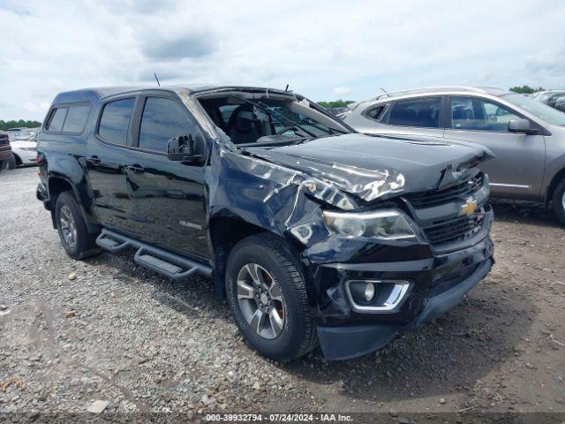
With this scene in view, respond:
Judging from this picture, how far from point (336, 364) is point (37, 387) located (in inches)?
77.2

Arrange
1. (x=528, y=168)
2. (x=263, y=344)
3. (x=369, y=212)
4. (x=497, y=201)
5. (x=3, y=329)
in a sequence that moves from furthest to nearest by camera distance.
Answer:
(x=497, y=201), (x=528, y=168), (x=3, y=329), (x=263, y=344), (x=369, y=212)

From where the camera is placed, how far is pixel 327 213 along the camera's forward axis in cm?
255

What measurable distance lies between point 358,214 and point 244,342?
4.69 feet

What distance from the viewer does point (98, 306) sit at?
13.4ft

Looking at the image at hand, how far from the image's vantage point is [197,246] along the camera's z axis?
11.8ft

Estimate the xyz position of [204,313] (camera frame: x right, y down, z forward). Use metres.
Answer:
(-0.66, 0.85, 3.83)

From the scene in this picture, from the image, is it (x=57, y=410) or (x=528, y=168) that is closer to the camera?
(x=57, y=410)

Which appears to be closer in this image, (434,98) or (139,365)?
(139,365)

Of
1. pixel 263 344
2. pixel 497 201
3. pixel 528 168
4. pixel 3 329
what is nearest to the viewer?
pixel 263 344

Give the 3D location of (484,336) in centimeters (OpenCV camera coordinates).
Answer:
(142, 88, 321)

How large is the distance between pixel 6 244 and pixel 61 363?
381cm

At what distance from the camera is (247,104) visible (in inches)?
158

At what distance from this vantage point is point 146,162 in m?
3.91

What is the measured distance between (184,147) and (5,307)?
2.45m

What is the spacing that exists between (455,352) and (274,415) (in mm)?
1315

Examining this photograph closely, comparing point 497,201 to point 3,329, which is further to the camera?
point 497,201

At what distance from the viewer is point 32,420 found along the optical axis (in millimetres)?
2641

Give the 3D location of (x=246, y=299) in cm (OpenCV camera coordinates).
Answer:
(-25, 60, 314)

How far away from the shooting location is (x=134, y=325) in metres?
3.69

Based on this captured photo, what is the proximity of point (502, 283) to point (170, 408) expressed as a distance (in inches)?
118

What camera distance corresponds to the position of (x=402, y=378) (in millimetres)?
2824

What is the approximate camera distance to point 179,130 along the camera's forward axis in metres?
3.70
